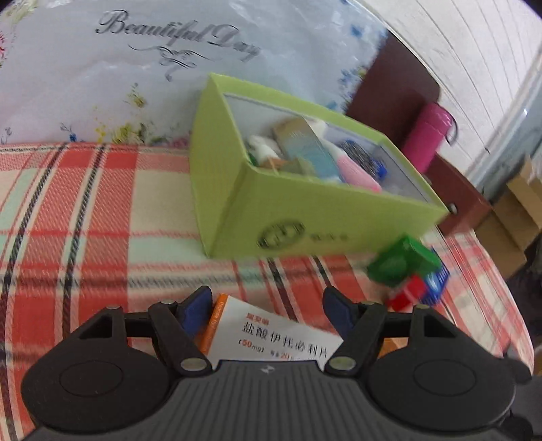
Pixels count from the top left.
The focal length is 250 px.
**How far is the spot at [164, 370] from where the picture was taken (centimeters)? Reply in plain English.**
From where the picture was taken, the spot at [164, 370] is about 5.6 centimeters away.

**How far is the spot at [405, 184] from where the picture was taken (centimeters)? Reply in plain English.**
From where the picture was taken, the spot at [405, 184] is about 31.9 centimeters away.

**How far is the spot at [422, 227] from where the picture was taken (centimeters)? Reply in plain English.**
From where the picture was taken, the spot at [422, 227] is about 26.6 centimeters away.

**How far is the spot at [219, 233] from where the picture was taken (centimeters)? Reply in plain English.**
From where the picture was taken, the spot at [219, 233] is about 16.5 centimeters away.

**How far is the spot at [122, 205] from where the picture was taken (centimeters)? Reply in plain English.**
From where the picture was taken, the spot at [122, 205] is about 18.1 centimeters away.

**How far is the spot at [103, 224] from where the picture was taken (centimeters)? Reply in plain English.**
From where the picture was taken, the spot at [103, 224] is about 16.2 centimeters away.

